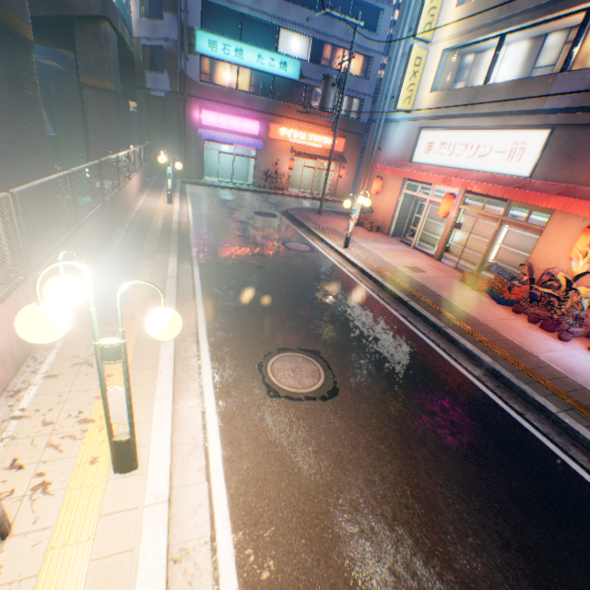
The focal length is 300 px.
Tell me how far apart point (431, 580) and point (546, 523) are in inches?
73.3

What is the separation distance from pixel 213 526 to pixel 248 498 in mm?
439

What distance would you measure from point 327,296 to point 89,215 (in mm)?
6351

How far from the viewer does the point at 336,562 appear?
291cm

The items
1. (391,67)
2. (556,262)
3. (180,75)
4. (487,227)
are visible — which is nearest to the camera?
(556,262)

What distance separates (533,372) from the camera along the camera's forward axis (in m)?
6.22

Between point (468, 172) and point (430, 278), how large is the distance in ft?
14.9

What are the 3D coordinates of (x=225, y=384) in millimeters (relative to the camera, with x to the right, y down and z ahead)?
(-1128, 1457, 4781)

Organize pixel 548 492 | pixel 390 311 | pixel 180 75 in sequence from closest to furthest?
1. pixel 548 492
2. pixel 390 311
3. pixel 180 75

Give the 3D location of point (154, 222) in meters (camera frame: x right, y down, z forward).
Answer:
(-5.46, -2.81, 11.45)

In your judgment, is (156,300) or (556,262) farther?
(556,262)

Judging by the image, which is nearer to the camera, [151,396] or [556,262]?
[151,396]

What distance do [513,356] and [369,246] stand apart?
8.04m

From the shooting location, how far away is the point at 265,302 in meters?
7.53

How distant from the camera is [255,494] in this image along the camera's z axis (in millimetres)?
3354

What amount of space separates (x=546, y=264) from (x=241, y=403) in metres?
10.3

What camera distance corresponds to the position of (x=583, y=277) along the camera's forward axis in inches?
331

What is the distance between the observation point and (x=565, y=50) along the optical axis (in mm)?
9633

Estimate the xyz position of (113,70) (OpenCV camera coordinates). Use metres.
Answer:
(-10.40, -12.89, 16.94)

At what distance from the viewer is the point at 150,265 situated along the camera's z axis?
7.87 meters

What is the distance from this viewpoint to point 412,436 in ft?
14.6

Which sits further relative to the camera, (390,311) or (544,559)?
(390,311)

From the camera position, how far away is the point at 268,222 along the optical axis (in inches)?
617
